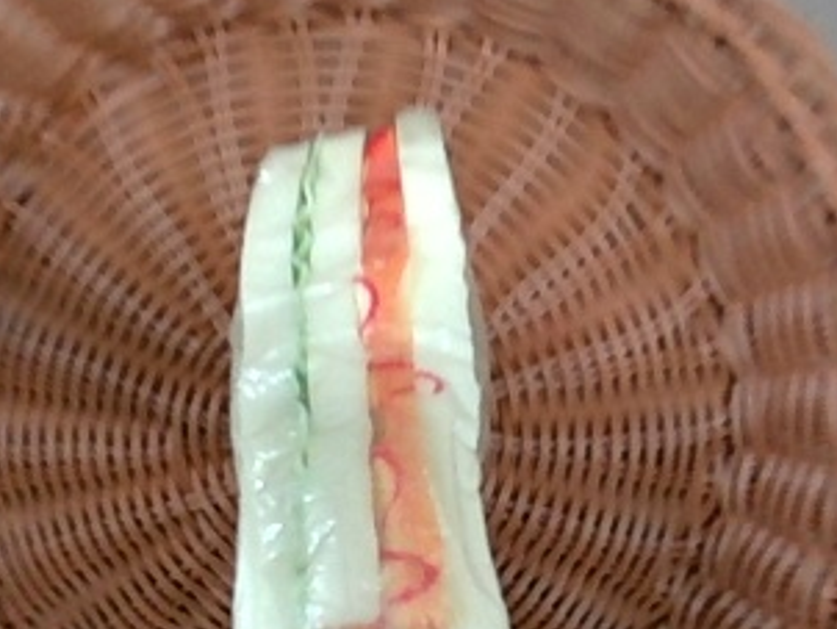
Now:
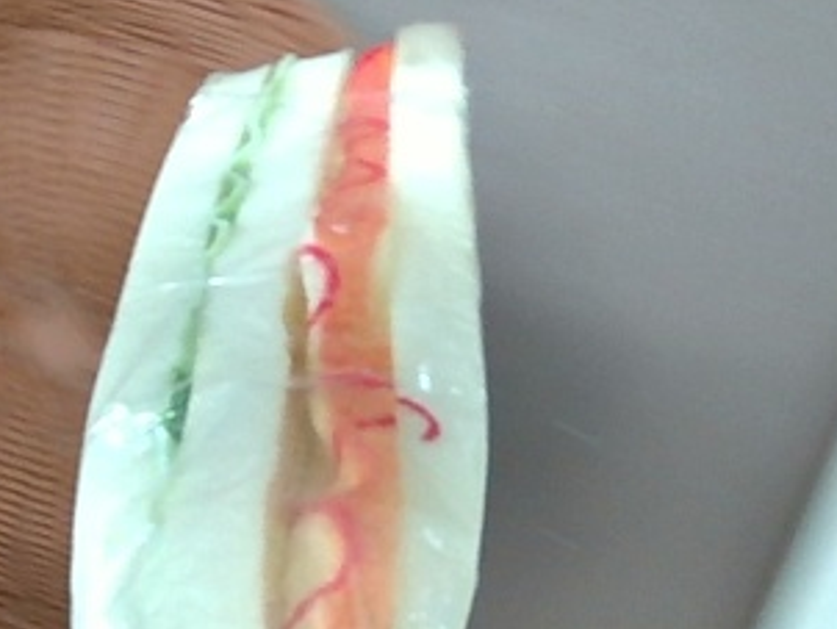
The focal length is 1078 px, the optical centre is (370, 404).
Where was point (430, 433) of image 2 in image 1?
moved
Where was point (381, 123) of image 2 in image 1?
moved
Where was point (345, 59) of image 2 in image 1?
moved
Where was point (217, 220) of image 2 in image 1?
moved
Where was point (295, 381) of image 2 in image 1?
moved
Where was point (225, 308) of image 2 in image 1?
moved
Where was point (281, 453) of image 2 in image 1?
moved
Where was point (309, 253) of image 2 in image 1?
moved
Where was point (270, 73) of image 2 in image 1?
moved
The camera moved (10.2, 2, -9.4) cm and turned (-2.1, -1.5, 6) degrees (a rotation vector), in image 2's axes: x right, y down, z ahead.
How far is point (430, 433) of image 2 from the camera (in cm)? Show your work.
Same point in image 1: it moved, so can't triangulate
Depth by eye ≈ 12.5 cm
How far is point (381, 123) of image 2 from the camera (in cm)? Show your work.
Same point in image 1: it moved, so can't triangulate
Depth by eye ≈ 14.8 cm
